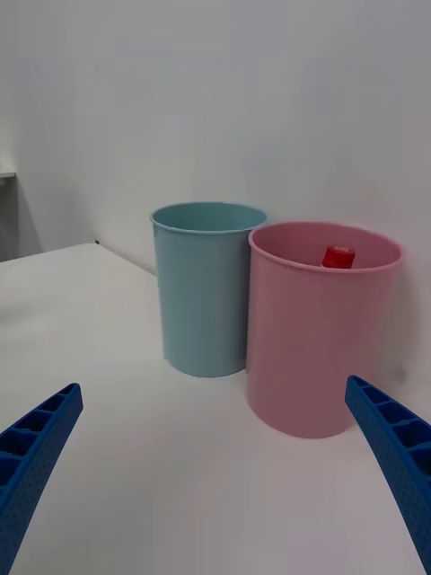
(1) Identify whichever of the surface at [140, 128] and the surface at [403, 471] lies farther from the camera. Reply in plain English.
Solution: Looks like the surface at [140, 128].
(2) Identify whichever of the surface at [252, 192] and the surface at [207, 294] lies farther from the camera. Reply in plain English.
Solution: Looks like the surface at [252, 192].
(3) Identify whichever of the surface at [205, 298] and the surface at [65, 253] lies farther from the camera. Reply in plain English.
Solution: Looks like the surface at [65, 253].
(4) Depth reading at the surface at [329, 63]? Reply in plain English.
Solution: 40.7 cm or so.
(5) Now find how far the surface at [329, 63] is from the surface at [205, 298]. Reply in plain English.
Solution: I'd say 31.6 cm.
